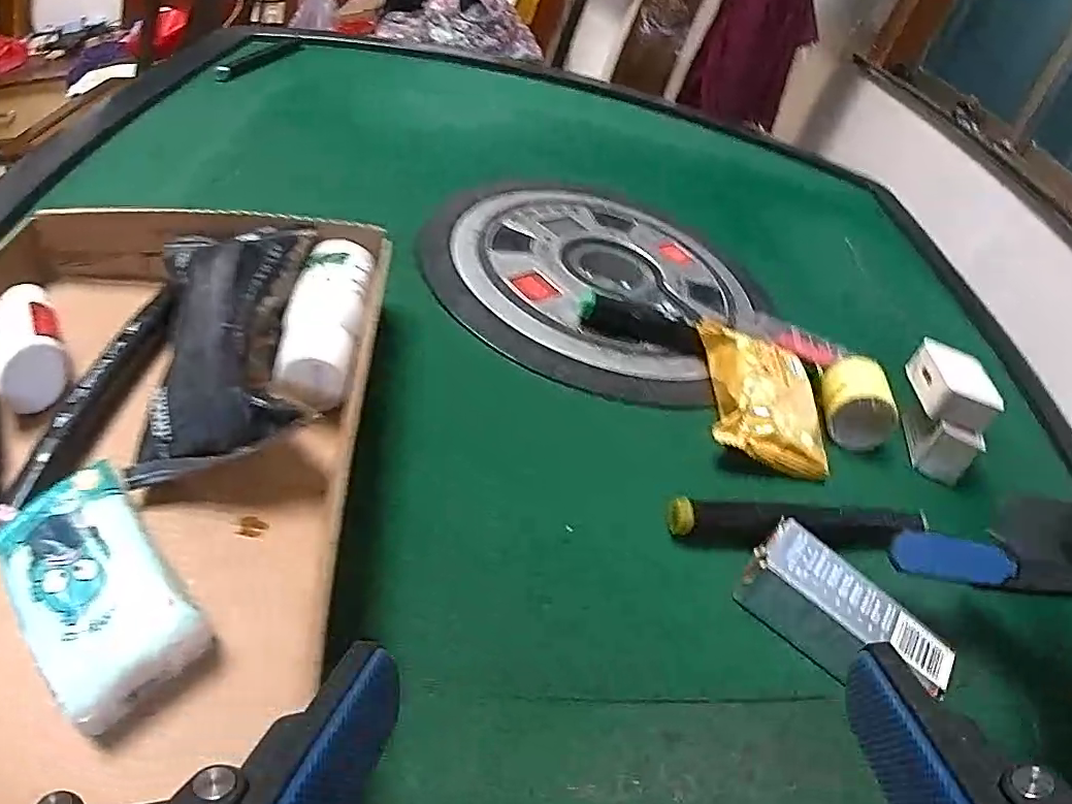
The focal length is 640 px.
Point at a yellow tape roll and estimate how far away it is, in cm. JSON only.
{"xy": [856, 400], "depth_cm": 31.7}
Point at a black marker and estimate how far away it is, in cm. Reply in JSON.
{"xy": [744, 520], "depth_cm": 26.1}
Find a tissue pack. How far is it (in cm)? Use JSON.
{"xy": [101, 597], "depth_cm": 13.1}
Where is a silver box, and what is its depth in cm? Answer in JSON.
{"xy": [844, 607], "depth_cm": 22.7}
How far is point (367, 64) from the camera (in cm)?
50.8
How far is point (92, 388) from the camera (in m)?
0.175
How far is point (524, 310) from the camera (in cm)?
31.7
